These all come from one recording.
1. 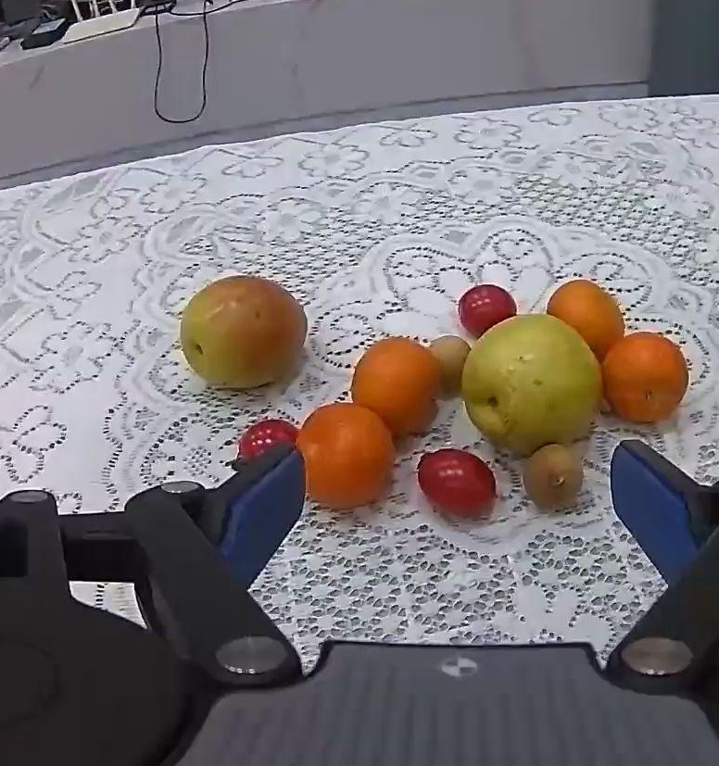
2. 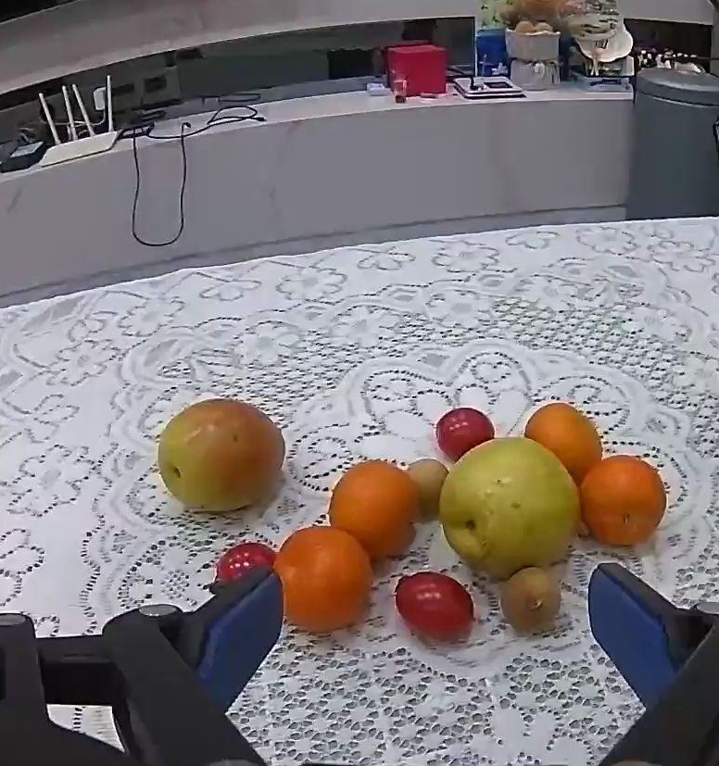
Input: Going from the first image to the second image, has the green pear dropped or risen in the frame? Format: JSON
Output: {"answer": "dropped"}
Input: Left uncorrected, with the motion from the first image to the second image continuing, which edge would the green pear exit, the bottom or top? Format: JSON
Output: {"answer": "bottom"}
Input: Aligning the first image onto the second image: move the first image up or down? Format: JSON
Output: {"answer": "down"}
